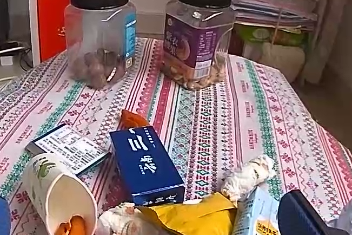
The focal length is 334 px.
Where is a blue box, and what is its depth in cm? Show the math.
Position in the image: (146, 166)
Endpoints: (119, 174), (172, 160)
Size in the image = √((172 - 119)² + (174 - 160)²) = 55 px
Real size ≈ 5.9 cm
Distance from the camera = focal length · real size / size in the image = 334 · 5.9 / 55 = 35.8 cm
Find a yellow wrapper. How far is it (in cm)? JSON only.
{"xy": [195, 217], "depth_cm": 28.2}
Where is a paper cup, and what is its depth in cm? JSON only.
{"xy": [62, 198], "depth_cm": 28.3}
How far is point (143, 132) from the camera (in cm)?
39.9
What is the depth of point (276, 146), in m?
0.440
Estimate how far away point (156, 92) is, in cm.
54.9
